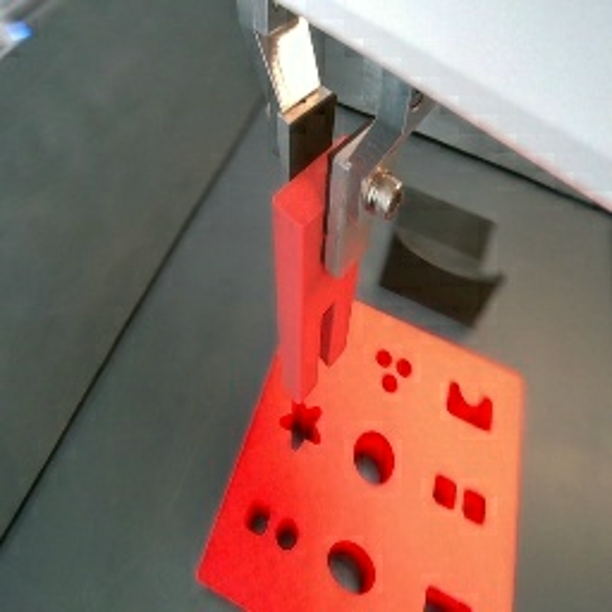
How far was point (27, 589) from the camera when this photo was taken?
1.022 feet

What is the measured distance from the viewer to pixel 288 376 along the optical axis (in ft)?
0.63

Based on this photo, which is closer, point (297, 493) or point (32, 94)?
point (297, 493)

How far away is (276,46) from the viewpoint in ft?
0.37

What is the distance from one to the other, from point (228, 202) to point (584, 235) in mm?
492

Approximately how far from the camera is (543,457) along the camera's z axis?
0.38 m

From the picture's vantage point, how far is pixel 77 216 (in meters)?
0.38

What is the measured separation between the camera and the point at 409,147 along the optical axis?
57.2cm

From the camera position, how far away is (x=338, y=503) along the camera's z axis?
30.5 cm

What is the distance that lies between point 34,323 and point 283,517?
264 millimetres

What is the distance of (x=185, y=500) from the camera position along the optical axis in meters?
0.35

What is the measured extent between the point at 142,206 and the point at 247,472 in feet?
0.86

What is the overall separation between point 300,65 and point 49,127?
35.8cm

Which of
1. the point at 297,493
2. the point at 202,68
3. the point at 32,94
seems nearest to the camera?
the point at 297,493

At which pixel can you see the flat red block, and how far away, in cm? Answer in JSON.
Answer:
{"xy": [333, 491], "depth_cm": 30.8}

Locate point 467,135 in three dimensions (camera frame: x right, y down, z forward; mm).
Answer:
(255, -197, 563)

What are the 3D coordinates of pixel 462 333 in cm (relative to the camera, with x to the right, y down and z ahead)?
(19.2, 2.2, 43.8)

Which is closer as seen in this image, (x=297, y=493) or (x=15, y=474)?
(x=297, y=493)
